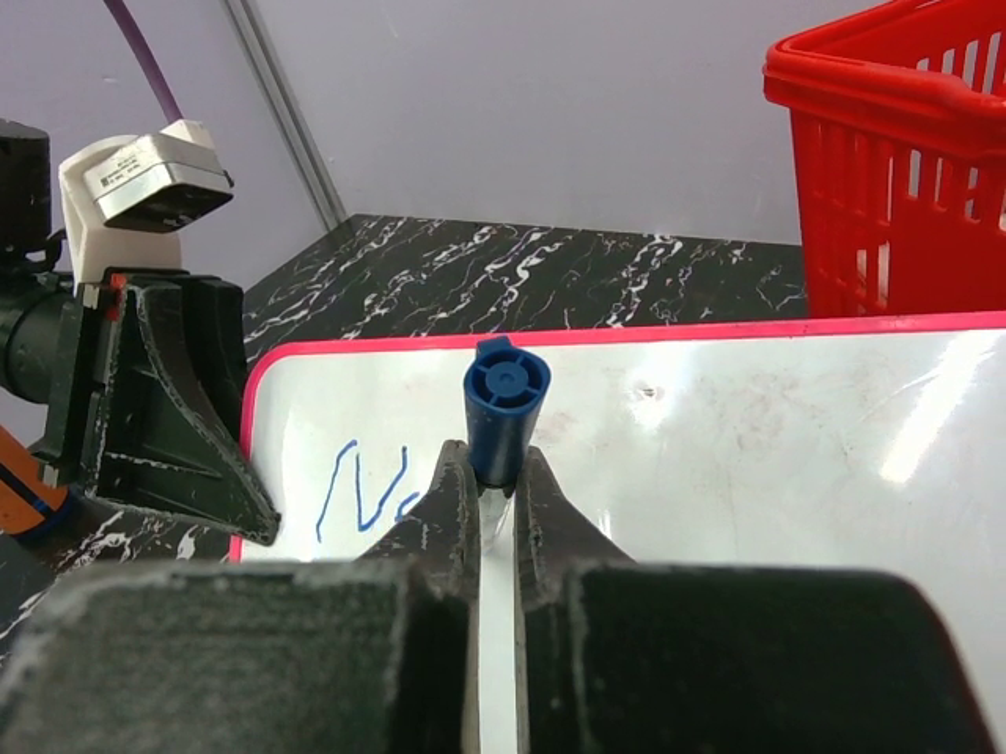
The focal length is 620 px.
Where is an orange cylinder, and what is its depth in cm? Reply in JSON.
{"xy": [29, 503], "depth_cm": 52.0}
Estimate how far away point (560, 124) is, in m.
0.663
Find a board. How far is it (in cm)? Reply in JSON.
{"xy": [797, 443], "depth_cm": 19.8}
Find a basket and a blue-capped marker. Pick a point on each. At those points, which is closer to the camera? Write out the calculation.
Basket: pixel (892, 90), depth ≈ 25.1 cm
Blue-capped marker: pixel (508, 377), depth ≈ 9.1 cm
Depths: 9.1 < 25.1
Closer: blue-capped marker
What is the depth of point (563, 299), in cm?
62.8
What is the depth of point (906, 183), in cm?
27.6
